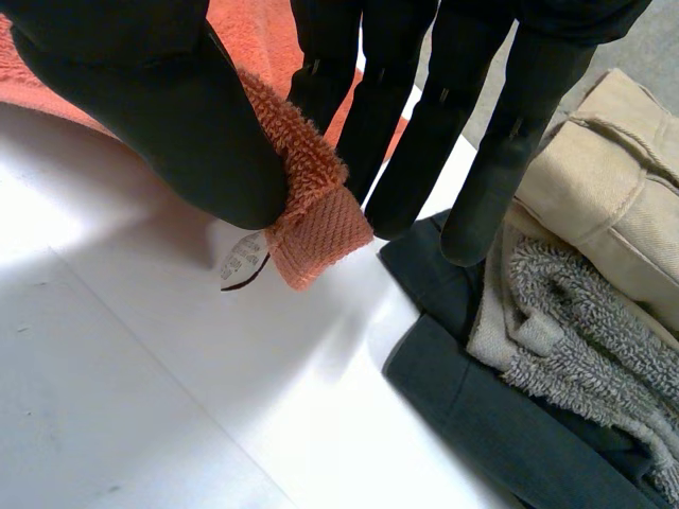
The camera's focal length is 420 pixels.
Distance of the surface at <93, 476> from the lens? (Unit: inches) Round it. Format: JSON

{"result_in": 4}

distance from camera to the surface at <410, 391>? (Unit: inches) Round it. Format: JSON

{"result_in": 7}

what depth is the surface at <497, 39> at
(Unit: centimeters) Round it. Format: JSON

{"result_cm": 11}

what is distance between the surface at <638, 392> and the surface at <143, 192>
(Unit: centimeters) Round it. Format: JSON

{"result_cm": 22}

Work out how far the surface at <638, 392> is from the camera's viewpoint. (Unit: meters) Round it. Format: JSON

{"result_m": 0.18}

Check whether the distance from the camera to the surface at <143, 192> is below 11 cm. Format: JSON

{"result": false}

